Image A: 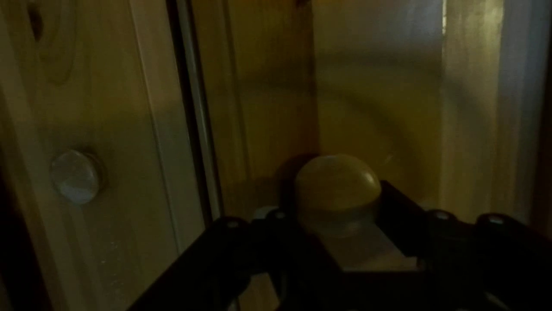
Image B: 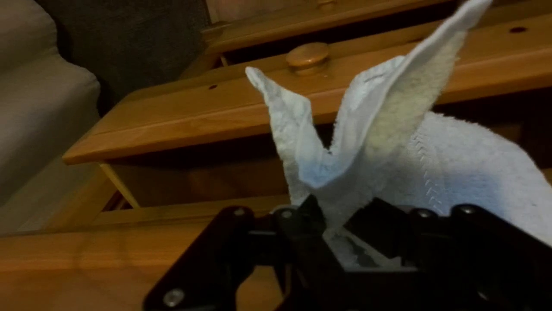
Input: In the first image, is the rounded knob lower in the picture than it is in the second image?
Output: yes
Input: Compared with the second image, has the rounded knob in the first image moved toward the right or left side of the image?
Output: left
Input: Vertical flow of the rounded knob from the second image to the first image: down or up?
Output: down
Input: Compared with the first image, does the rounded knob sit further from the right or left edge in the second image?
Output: left
